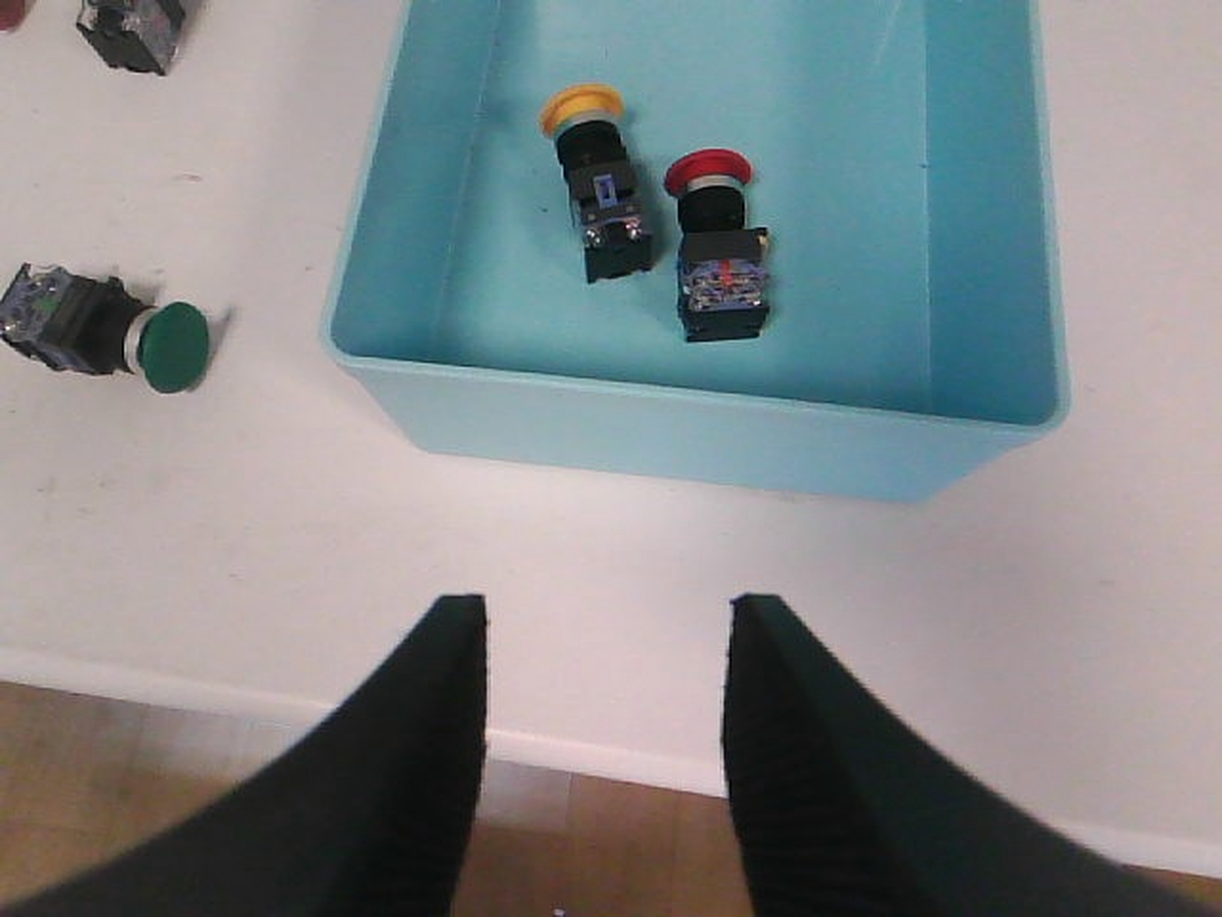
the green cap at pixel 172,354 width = 2.9 cm
